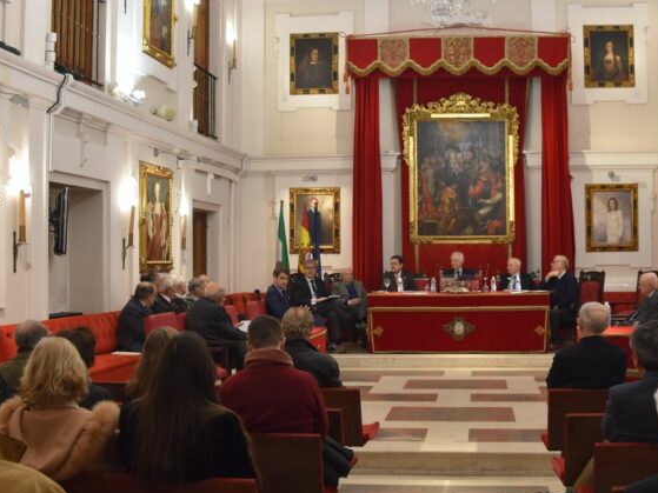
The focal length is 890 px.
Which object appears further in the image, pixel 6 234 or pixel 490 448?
pixel 6 234

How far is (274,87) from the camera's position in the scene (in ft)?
51.9

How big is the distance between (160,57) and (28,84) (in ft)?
12.3

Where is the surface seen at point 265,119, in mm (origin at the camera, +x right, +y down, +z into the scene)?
(-1118, -2259, 15877)

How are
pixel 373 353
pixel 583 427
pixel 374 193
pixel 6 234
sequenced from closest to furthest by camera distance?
pixel 583 427 < pixel 6 234 < pixel 373 353 < pixel 374 193

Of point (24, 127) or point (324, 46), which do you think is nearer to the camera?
point (24, 127)

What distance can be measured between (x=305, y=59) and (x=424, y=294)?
5.55 meters

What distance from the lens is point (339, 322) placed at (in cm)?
1299

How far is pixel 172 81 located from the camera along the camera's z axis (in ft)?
41.3

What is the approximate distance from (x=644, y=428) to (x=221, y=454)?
190cm

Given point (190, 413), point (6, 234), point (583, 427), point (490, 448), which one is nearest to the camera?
point (190, 413)

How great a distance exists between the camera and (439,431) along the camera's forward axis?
7.22 meters

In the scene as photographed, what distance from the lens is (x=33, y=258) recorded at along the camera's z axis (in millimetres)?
8713

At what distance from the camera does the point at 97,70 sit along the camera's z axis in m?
10.5

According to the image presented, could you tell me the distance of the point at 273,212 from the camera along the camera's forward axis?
1571cm

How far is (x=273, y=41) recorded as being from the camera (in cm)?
1583

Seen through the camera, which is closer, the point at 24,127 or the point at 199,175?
the point at 24,127

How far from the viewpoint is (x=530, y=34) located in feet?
46.6

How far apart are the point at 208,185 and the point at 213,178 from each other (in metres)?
0.34

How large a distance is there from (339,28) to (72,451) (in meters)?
13.3

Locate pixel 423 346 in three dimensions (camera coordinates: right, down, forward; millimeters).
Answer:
(1310, 1389, 12257)

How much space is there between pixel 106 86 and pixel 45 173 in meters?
1.96

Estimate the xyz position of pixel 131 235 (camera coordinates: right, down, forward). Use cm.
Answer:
(-238, -13, 1094)
